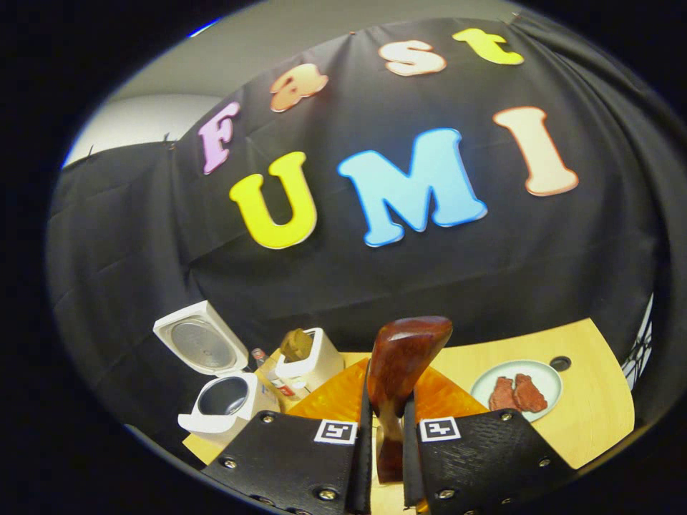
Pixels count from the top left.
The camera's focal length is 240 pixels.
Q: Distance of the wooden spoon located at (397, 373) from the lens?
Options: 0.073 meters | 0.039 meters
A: 0.073 meters
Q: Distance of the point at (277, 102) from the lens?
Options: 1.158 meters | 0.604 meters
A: 0.604 meters
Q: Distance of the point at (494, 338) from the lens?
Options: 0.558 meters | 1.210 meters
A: 0.558 meters
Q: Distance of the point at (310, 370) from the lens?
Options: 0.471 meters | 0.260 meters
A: 0.471 meters
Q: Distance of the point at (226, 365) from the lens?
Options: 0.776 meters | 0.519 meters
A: 0.519 meters
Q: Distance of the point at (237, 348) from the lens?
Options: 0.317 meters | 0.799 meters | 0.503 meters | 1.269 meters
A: 0.503 meters
